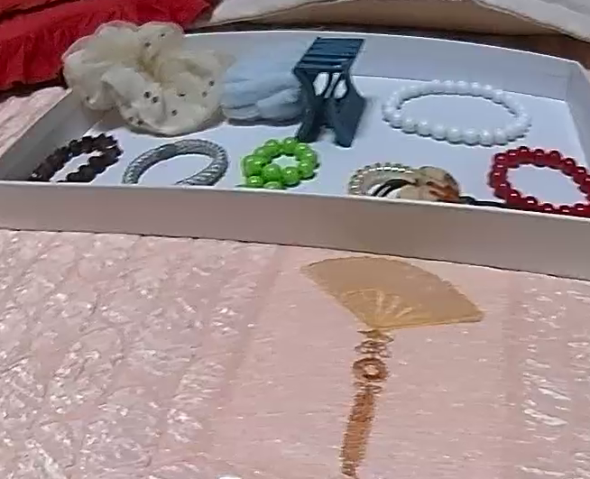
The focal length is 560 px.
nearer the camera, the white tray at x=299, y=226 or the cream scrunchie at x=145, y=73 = the white tray
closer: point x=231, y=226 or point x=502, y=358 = point x=502, y=358
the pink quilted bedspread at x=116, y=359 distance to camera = 207 millimeters
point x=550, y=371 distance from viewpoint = 184 millimeters
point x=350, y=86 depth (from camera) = 345 millimeters
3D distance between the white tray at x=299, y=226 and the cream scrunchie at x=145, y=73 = 183 millimeters
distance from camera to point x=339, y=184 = 284 millimeters
